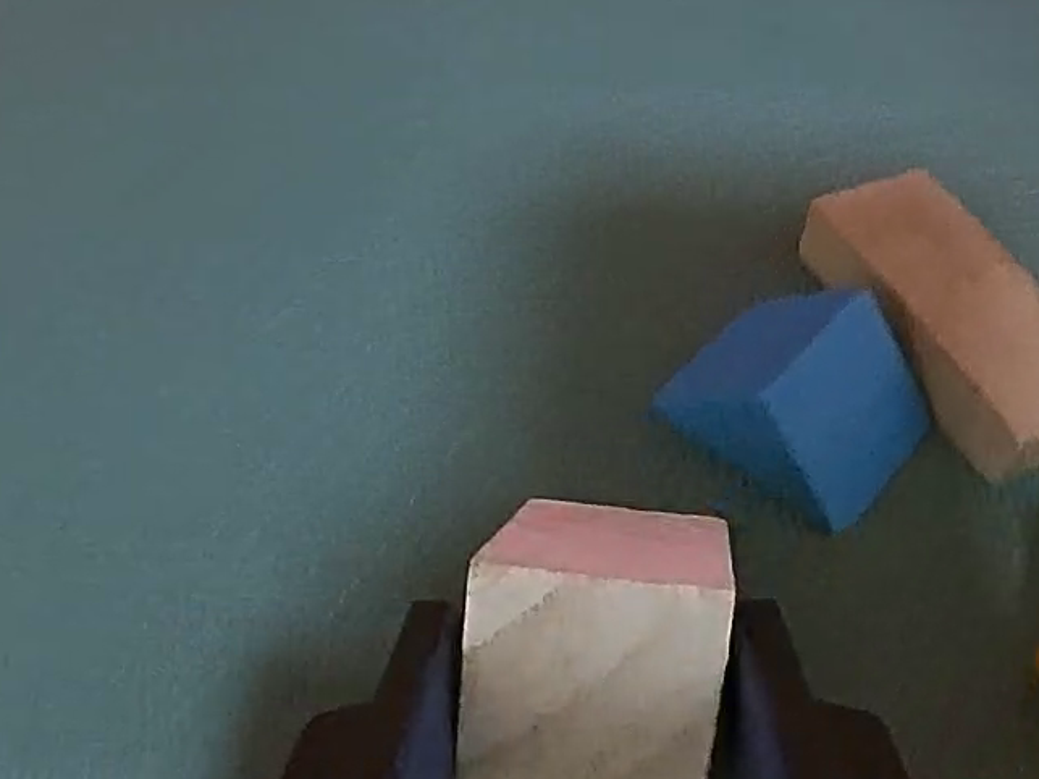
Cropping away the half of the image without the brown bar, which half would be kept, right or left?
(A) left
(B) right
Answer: B
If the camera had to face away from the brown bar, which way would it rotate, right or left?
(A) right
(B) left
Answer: B
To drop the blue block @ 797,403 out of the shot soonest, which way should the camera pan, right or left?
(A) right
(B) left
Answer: B
